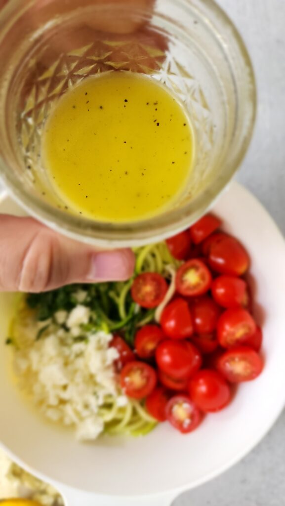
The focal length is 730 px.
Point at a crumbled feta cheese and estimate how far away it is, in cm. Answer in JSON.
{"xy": [71, 375], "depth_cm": 44.4}
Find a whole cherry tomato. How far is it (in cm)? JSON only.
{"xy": [209, 391], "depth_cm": 42.7}
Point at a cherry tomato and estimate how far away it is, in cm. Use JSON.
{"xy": [240, 364], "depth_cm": 42.4}
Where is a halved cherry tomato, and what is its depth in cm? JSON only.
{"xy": [177, 319], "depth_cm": 43.8}
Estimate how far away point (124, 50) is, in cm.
35.1
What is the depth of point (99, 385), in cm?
45.0
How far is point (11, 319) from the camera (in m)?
0.452
